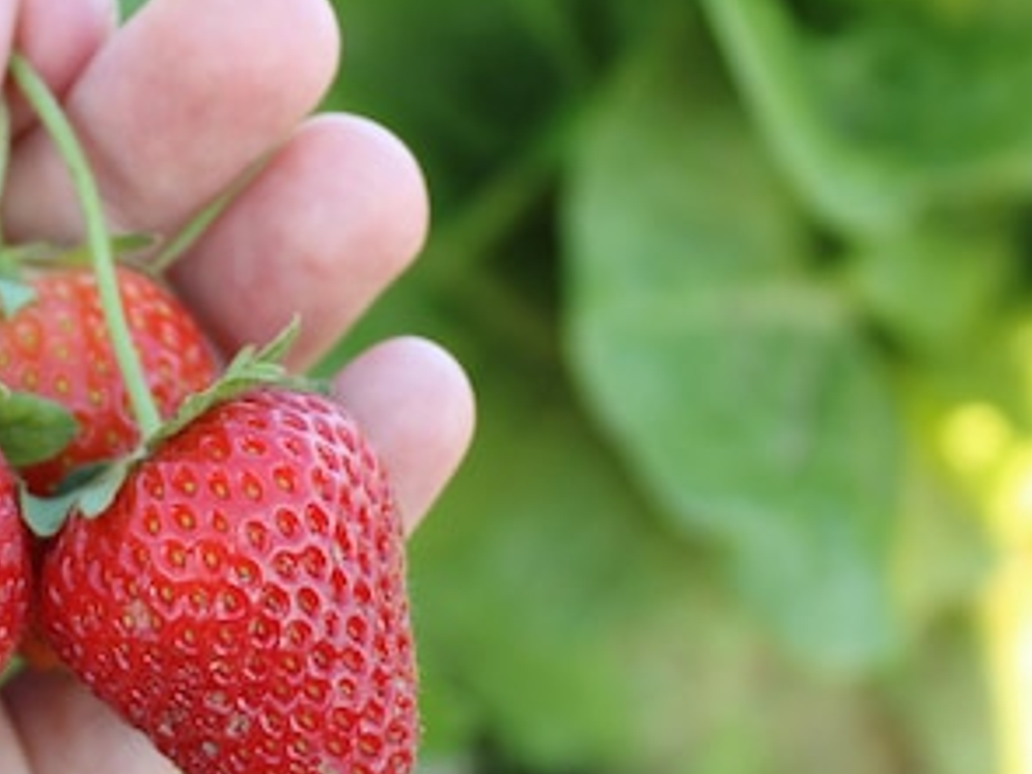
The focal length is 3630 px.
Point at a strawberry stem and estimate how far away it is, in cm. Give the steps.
Pixel: (96, 243)
Endpoints: (22, 57), (155, 432)
Span in the image = sqrt((155 - 22)^2 + (432 - 57)^2) = 398 px
Real span: about 3.9 cm
Depth = focal length * real span / span in the image = 3630 * 3.9 / 398 = 35.6 cm
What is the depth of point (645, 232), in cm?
53.2
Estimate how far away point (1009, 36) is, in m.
0.535
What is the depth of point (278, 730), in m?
0.346
